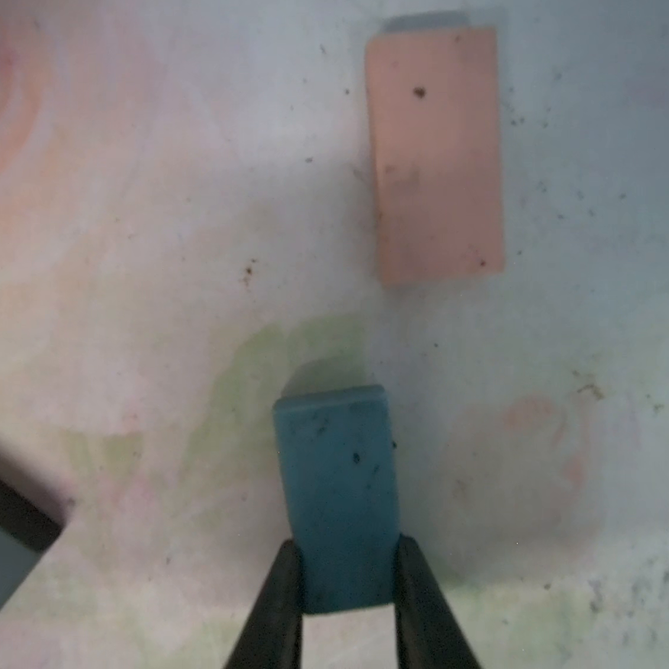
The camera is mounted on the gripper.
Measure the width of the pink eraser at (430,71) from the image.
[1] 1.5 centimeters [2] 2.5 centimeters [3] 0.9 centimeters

2

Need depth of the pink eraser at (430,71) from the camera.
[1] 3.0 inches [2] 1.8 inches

1

